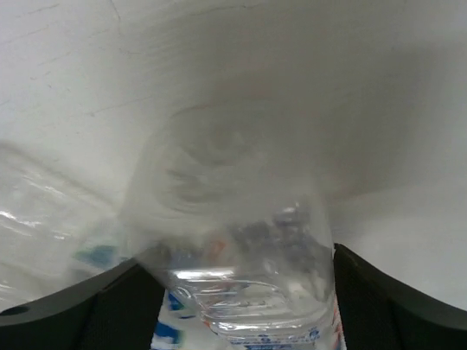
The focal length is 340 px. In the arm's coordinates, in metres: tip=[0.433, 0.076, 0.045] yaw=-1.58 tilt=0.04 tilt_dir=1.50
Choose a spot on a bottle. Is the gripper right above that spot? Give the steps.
Bottle: pixel (223, 194)
Spot straight below the gripper: (250, 250)
Gap right in the picture ~ -0.011 m
Gap up in the picture ~ 0.023 m
Picture right, in the arm's axes = (cos(yaw), sin(yaw)) = (cos(-1.58), sin(-1.58)) = (-0.009, -1.000)
Picture up, in the arm's axes = (-sin(yaw), cos(yaw)) = (1.000, -0.009)
Move = gap right * picture right + gap up * picture up = -0.011 * (-0.009, -1.000) + 0.023 * (1.000, -0.009) = (0.023, 0.011) m
New position = tip + move = (0.433, 0.076) + (0.023, 0.011) = (0.456, 0.087) m
Distance to move = sqrt(0.023**2 + 0.011**2) = 0.025 m
Lined up (within 0.02 m)? 0.025 >= 0.02, so no
